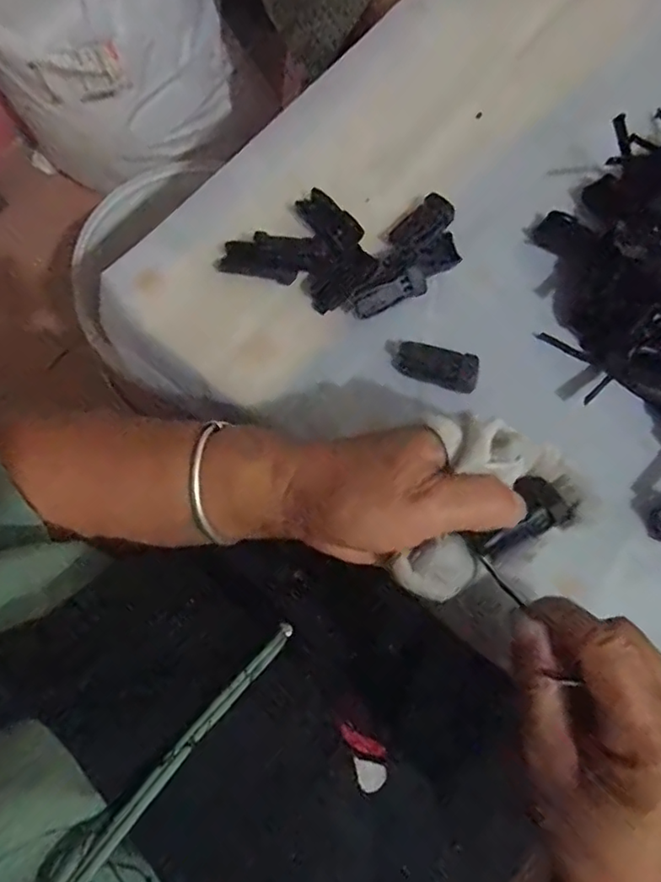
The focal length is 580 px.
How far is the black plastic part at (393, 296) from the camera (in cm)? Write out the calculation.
Edge pixels: (354, 316), (425, 276)
Actual size ~ 5.0 cm
Size in pixels = sqrt((425 - 354)**2 + (316 - 276)**2) = 81 px
Distance from the camera = focal length * actual size / size in pixels = 580 * 5.0 / 81 = 35.8 cm
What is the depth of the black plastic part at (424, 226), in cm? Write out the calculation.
Edge pixels: (394, 250), (448, 200)
Actual size ~ 4.7 cm
Size in pixels = sqrt((448 - 394)**2 + (250 - 200)**2) = 74 px
Distance from the camera = focal length * actual size / size in pixels = 580 * 4.7 / 74 = 36.8 cm
